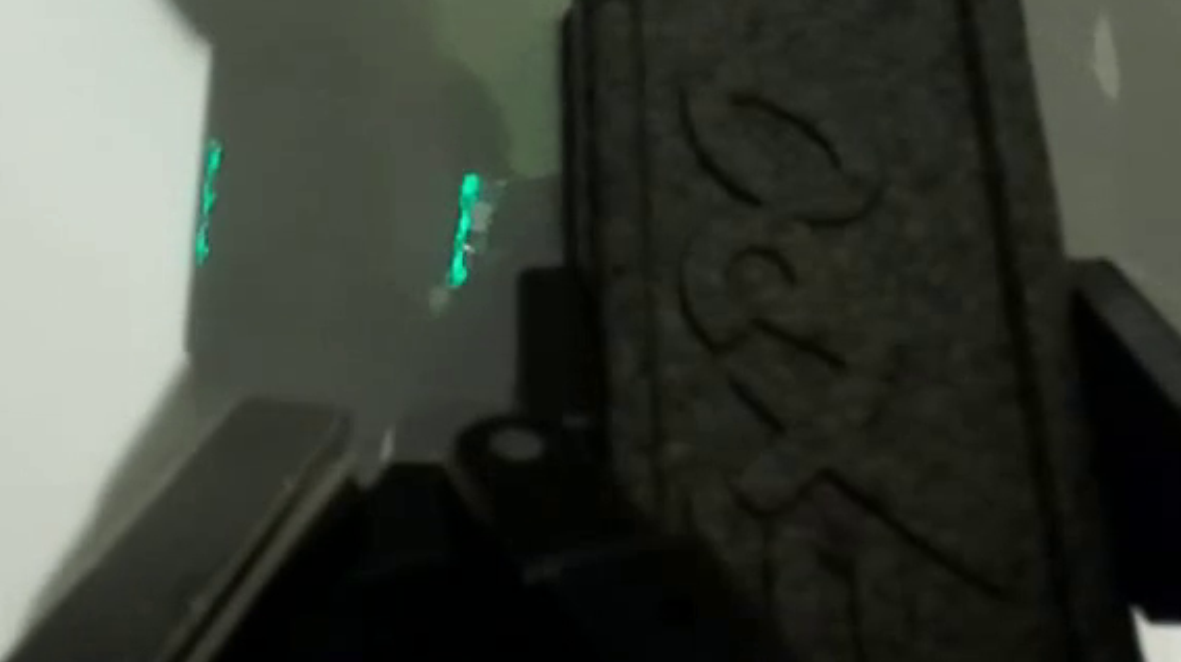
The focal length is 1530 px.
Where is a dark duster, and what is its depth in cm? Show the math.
Position in the image: (815, 140)
Edges: (594, 330), (1062, 251)
Span in pixels = √((1062 - 594)² + (330 - 251)²) = 475 px
True span ≈ 4.9 cm
Distance = focal length · true span / span in pixels = 1530 · 4.9 / 475 = 15.8 cm
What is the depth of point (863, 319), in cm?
15.2
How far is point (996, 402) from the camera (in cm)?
14.9
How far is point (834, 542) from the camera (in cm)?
14.4
